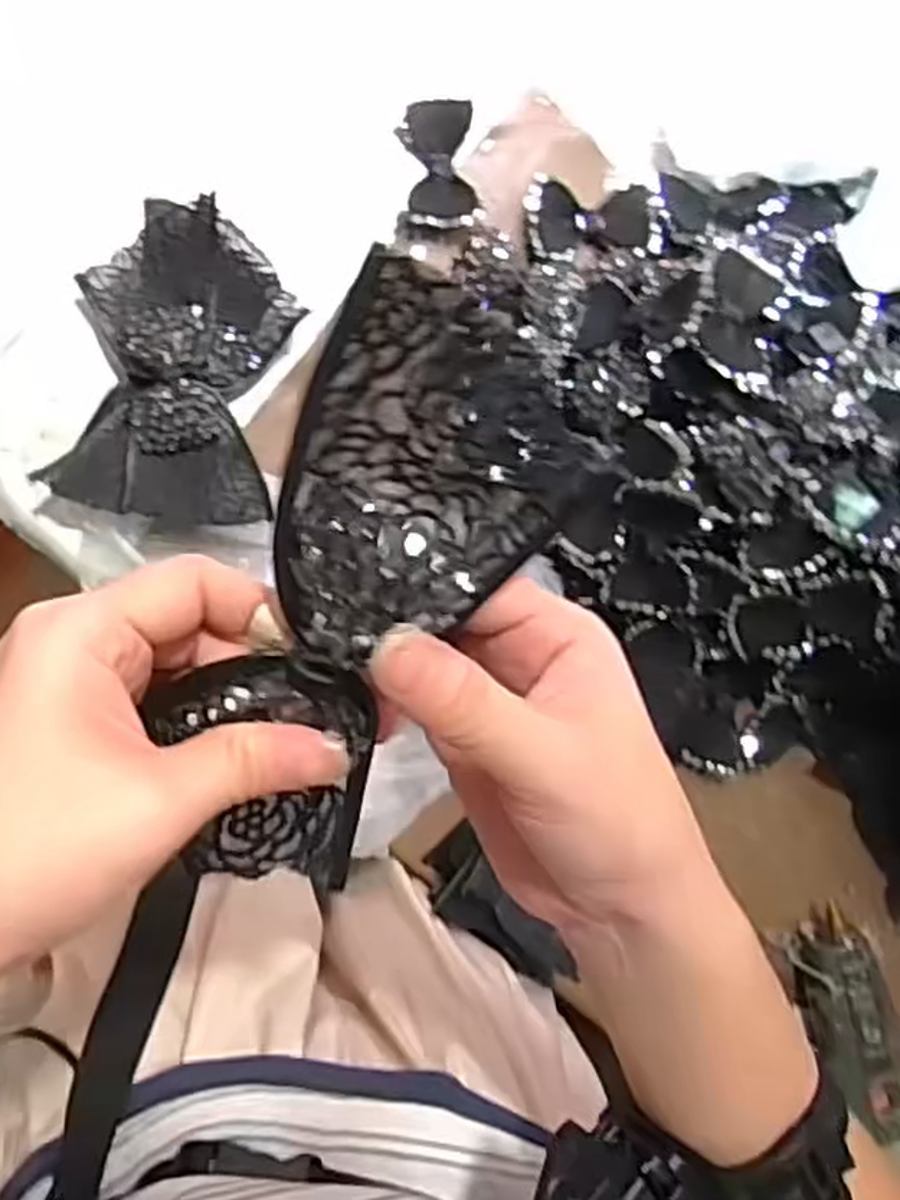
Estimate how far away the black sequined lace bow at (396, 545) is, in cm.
26.2
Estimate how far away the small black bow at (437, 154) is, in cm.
63.9
